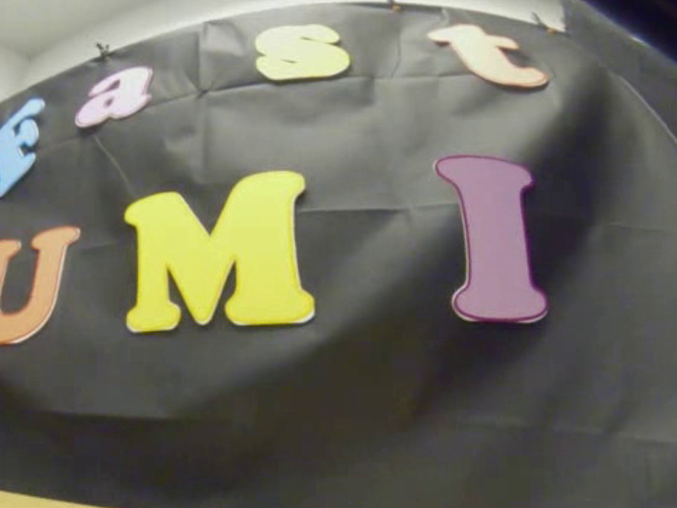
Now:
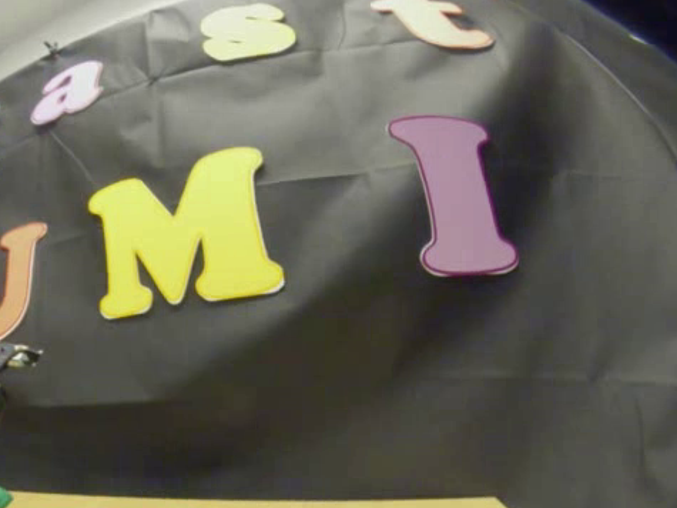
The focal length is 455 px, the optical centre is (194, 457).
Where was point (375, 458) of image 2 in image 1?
[384, 494]
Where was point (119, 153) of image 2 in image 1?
[160, 164]
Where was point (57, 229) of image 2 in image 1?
[91, 235]
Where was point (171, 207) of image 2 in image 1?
[208, 226]
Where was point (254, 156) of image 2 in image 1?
[296, 181]
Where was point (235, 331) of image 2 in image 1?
[259, 357]
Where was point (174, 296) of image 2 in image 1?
[202, 316]
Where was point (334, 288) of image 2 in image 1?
[362, 323]
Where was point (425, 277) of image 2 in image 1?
[454, 320]
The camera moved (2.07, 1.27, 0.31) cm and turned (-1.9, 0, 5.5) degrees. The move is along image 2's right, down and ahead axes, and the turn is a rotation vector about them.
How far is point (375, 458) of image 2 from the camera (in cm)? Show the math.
In image 1: (384, 494)
Lens distortion: too large to triangulate
Estimated depth ≈ 65.4 cm
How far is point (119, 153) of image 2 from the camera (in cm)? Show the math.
In image 1: (160, 164)
Lens distortion: too large to triangulate
Estimated depth ≈ 68.3 cm
